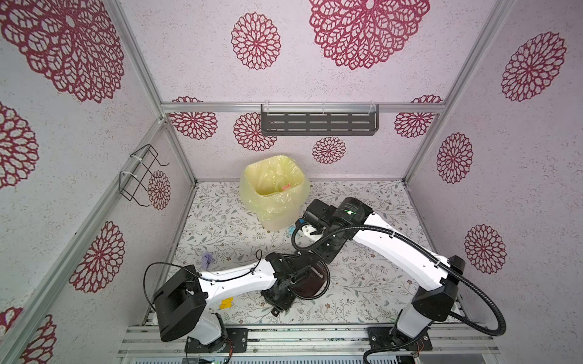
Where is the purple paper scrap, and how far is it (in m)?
(207, 259), 0.929 m
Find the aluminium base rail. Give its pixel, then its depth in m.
(451, 339), 0.775 m
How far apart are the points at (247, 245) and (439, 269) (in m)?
0.729
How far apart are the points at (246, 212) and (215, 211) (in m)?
0.152
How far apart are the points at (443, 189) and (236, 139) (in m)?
0.976
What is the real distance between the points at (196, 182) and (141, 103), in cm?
48.1
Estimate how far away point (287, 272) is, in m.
0.572
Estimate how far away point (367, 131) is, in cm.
95.5
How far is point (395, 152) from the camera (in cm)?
115.3
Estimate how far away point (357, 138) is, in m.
1.096
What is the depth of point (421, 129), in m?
1.057
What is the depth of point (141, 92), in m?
0.859
